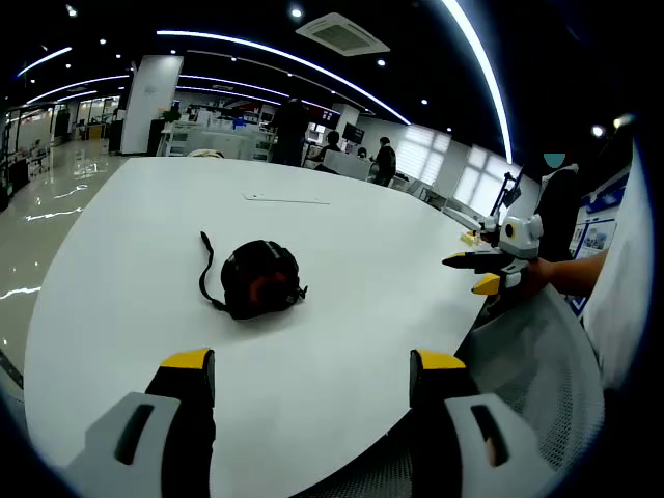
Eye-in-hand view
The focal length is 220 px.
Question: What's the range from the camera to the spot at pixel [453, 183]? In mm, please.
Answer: 5046 millimetres

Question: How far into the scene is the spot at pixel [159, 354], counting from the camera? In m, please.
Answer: 0.152 metres

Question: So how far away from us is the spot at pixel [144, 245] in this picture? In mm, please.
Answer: 267 millimetres

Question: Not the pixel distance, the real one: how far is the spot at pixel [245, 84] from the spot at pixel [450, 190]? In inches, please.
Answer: 263.6 inches

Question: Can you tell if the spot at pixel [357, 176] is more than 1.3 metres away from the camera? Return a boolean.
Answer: True

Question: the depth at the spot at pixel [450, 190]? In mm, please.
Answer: 5128 millimetres

